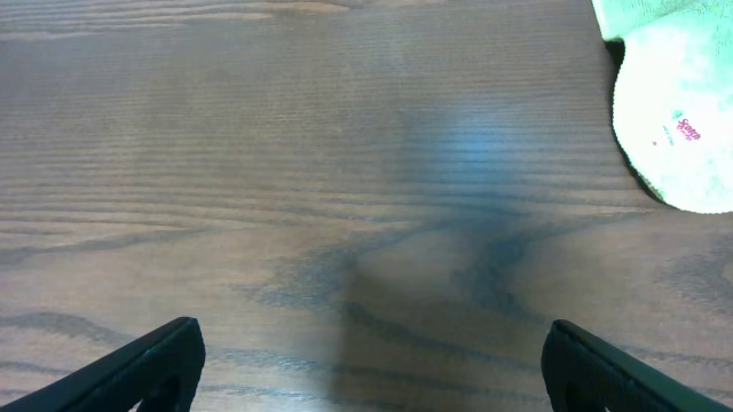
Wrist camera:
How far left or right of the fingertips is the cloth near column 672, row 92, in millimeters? Right by 185 mm.
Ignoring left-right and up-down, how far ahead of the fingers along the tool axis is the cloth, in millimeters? Approx. 162 mm.
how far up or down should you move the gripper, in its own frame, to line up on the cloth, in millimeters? Up by 36 mm.
